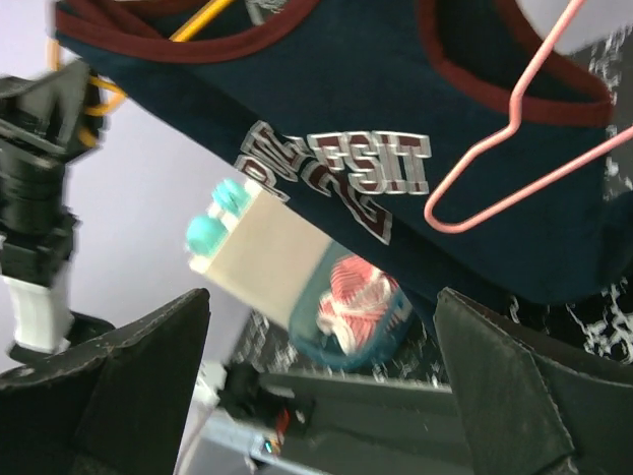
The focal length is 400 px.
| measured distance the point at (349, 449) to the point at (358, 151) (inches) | 19.5 |
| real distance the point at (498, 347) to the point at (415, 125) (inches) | 8.9 |
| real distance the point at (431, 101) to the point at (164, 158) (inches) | 36.2 |
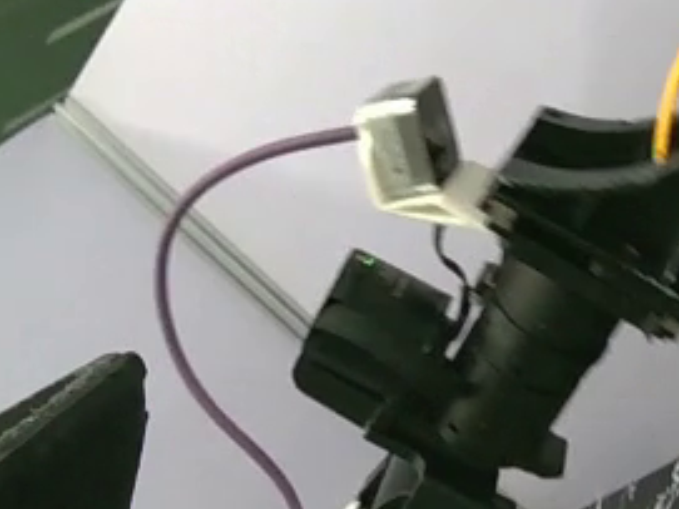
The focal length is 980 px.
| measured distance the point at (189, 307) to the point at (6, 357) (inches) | 10.2 |
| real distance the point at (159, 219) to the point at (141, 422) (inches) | 49.9 |
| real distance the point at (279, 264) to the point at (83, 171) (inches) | 11.6 |
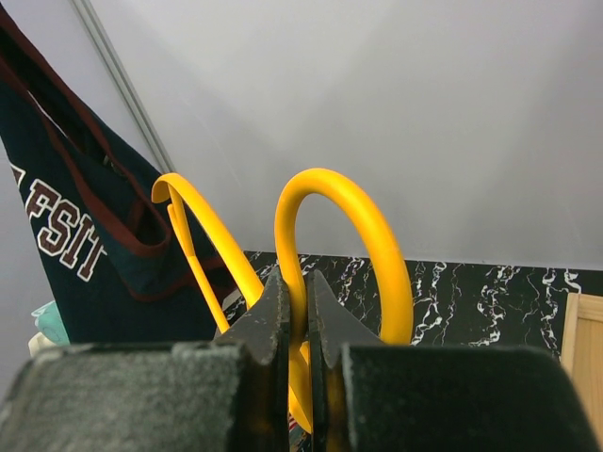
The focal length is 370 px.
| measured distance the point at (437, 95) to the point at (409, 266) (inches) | 16.1 |
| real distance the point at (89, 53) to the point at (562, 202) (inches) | 43.5 |
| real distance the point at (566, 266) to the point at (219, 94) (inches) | 33.8 |
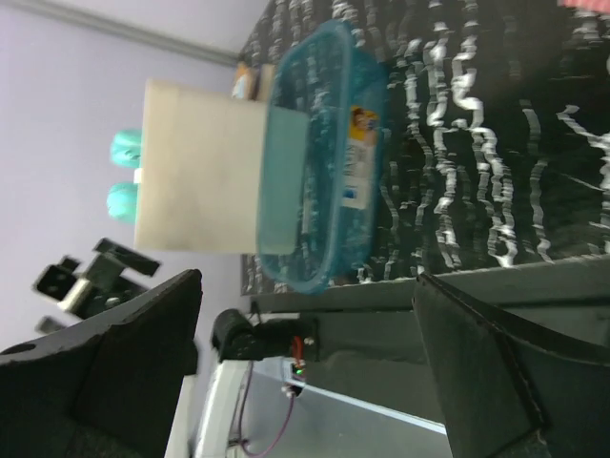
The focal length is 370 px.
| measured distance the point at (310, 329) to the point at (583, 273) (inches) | 16.7 |
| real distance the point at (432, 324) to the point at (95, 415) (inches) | 4.0 |
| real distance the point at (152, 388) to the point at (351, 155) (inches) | 15.4 |
